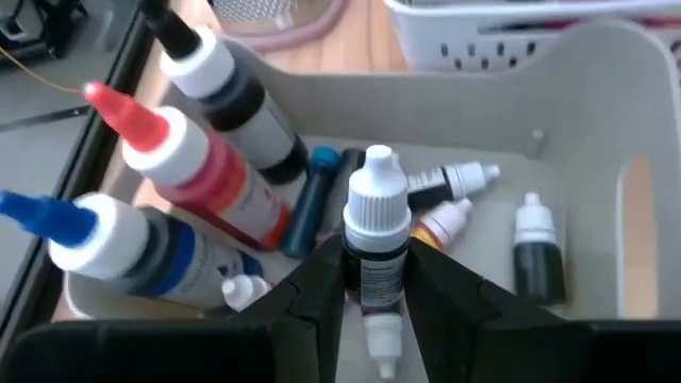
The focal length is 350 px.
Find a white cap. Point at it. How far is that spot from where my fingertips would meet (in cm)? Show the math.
Where the fingertips would meet: at (375, 254), depth ≈ 11.0 cm
White cap: at (108, 255), depth ≈ 11.6 cm
Ahead = object depth - fingertip depth = 11.6 - 11.0 = 0.6 cm
Right of the fingertips ≈ -9.0 cm
Down from the fingertips ≈ 0.2 cm
Straight-line distance = √(ahead² + right² + down²) = √(0.6² + (-9.0)² + 0.2²) = 9.0 cm
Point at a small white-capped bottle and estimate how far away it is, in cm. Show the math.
Location: (448, 182)
Opposite edges: (448, 165), (457, 199)
Span in the image = √((457 - 448)² + (199 - 165)²) = 35 px
Actual span ≈ 1.8 cm
Depth = focal length × actual span / span in the image = 350 × 1.8 / 35 = 18.0 cm
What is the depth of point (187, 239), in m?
0.140
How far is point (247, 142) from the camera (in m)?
0.176
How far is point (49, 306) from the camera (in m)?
0.231
